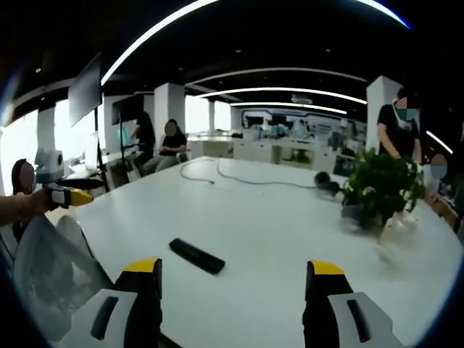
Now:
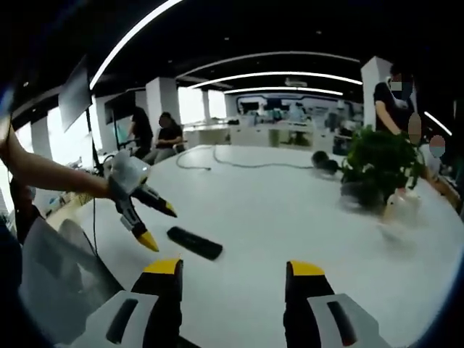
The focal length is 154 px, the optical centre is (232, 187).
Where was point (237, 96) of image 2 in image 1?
[243, 109]
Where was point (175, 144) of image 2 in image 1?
[179, 153]
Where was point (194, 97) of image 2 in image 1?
[201, 107]
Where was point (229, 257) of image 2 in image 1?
[231, 273]
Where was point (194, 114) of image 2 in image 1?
[199, 124]
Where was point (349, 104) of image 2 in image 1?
[352, 122]
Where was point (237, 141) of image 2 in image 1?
[240, 155]
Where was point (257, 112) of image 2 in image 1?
[261, 126]
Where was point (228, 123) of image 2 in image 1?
[232, 136]
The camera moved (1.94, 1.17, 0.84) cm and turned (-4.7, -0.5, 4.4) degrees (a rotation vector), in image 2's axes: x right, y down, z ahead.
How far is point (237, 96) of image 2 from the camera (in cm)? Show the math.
Match in image 1: (243, 109)
Lens distortion: too large to triangulate
Depth by eye ≈ 521.1 cm
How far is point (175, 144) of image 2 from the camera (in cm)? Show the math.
Match in image 1: (179, 153)
Lens distortion: small
With the camera's turn undone = (179, 153) rotated by (4.7, 0.5, -4.4) degrees = (176, 144)
Disparity in x = 176 − 175 = 1 px, too small to triangulate
Depth by eye ≈ 209.4 cm
